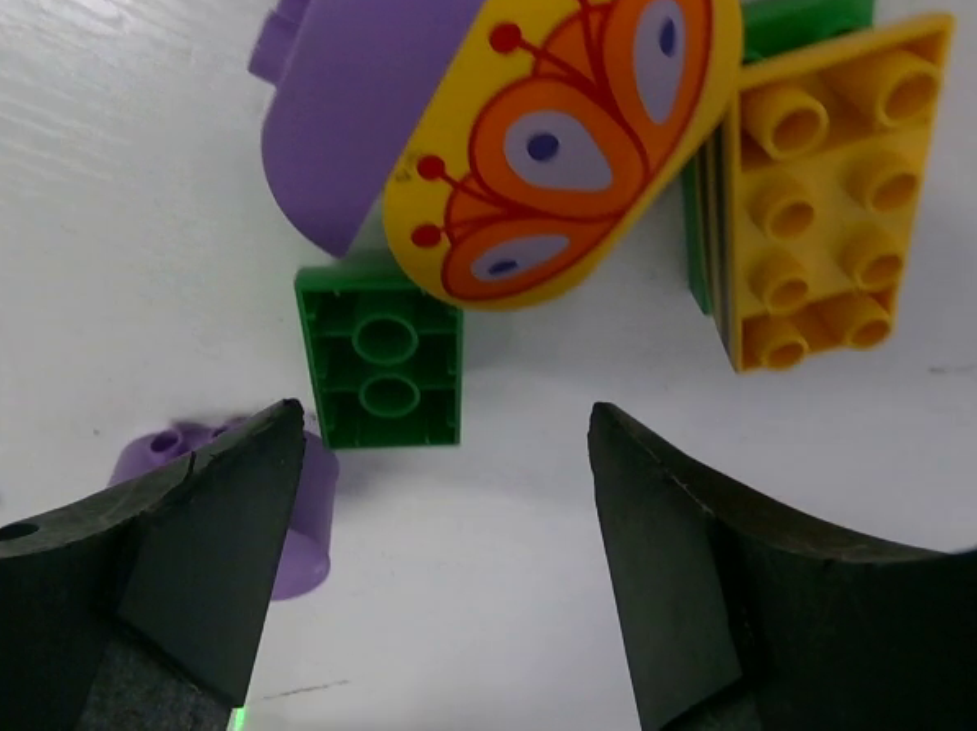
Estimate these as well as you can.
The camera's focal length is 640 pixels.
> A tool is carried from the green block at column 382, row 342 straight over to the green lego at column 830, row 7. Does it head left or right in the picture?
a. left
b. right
b
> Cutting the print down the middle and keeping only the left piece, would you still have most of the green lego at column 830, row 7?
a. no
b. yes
a
